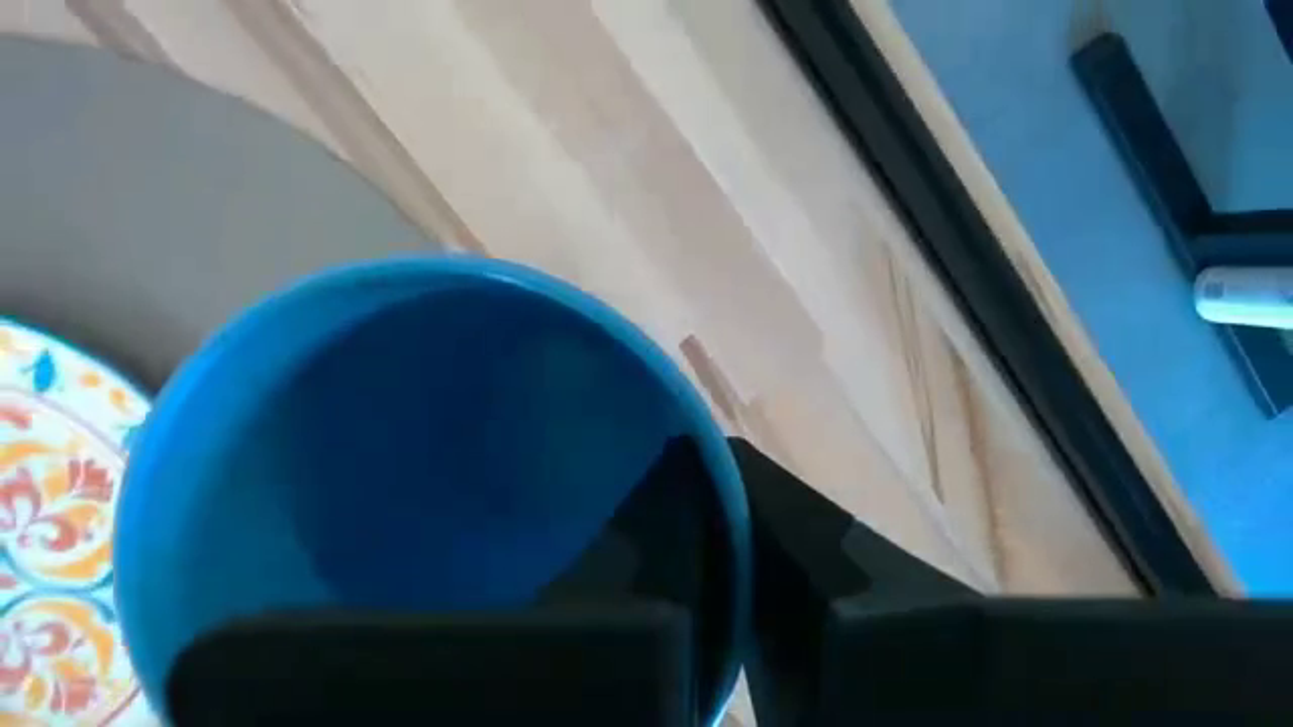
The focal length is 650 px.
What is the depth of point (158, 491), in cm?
8.9
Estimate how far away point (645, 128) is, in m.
0.25
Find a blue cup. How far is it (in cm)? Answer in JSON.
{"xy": [401, 441], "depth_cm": 12.4}
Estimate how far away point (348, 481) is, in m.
0.12
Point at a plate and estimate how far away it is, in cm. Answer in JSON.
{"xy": [73, 410], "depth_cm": 22.8}
